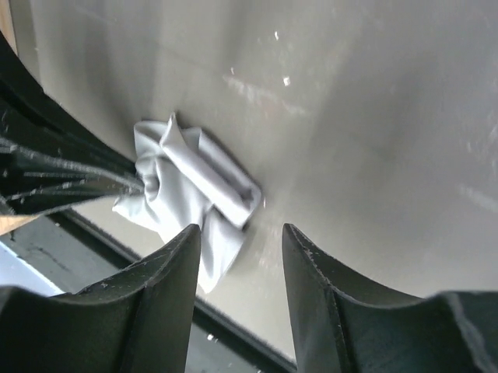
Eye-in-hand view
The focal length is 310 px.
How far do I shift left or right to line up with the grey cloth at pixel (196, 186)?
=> 2.9 centimeters left
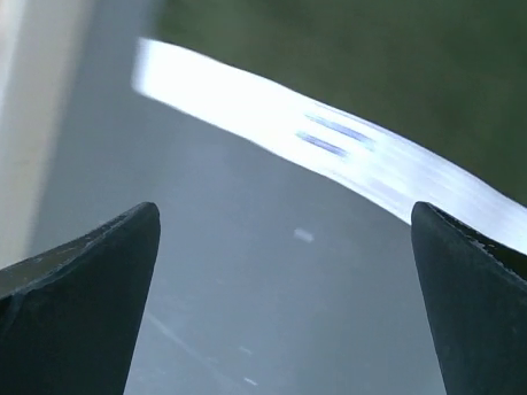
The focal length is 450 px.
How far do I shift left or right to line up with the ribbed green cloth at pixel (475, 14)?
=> 8.5 centimeters right
